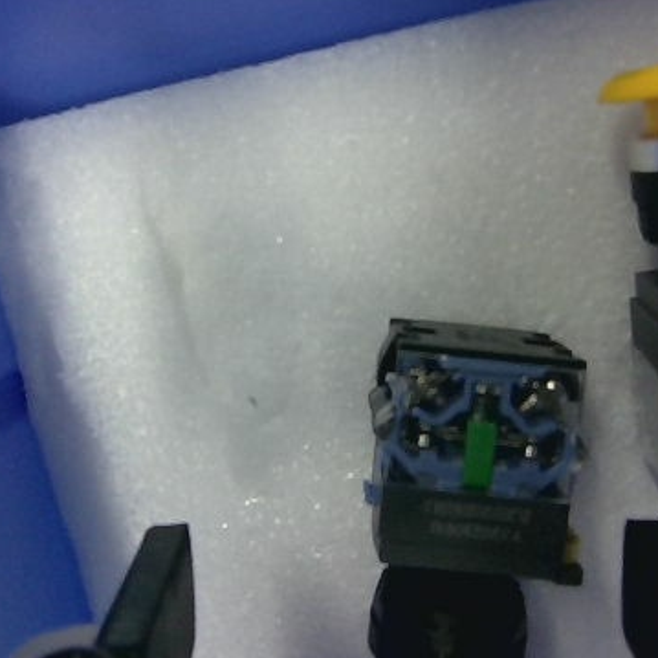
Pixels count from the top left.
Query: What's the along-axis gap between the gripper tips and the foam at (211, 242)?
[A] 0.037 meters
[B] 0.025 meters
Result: B
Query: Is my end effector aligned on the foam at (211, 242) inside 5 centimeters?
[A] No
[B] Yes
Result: A
